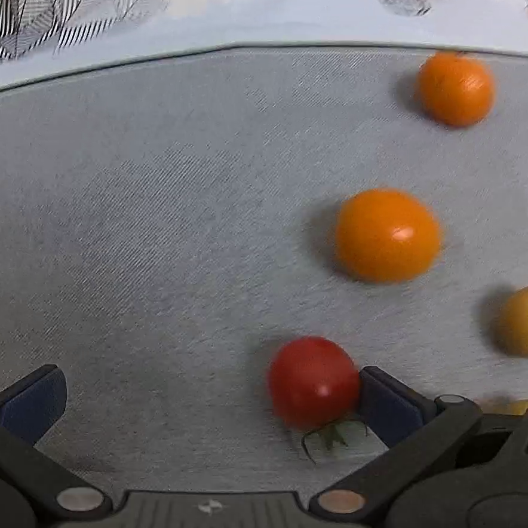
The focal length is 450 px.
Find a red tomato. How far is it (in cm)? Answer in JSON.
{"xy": [313, 379], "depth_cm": 13.4}
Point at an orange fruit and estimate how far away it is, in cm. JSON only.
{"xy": [386, 233], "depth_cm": 14.7}
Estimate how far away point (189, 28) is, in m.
0.229
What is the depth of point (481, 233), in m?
0.166
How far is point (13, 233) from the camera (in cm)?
18.7
